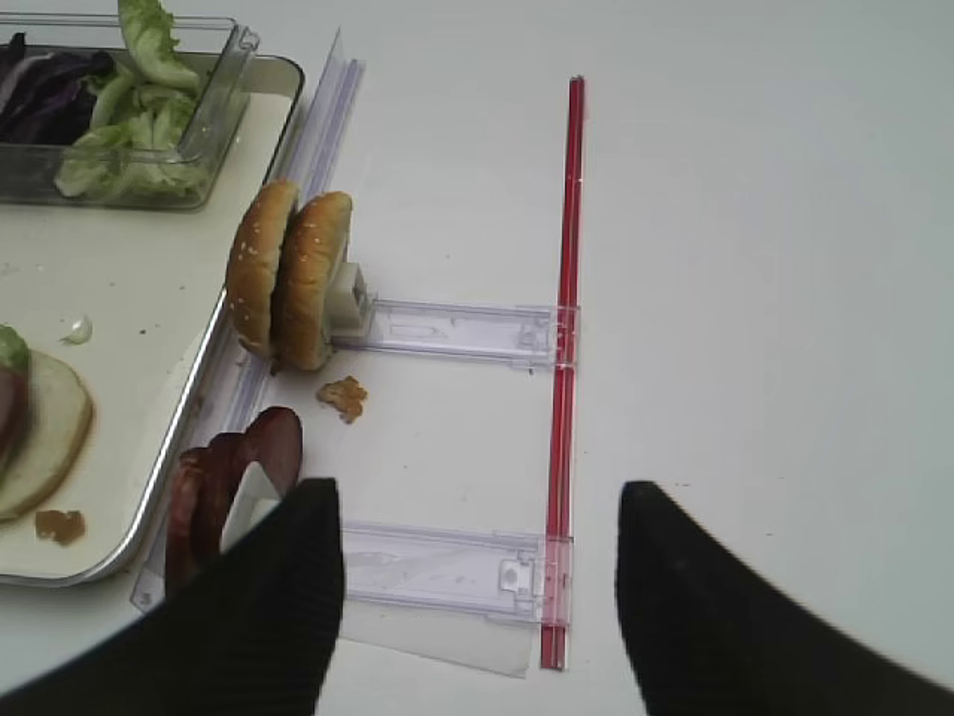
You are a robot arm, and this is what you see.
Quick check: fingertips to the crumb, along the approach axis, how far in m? 0.232 metres ahead.
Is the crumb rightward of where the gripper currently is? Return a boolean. false
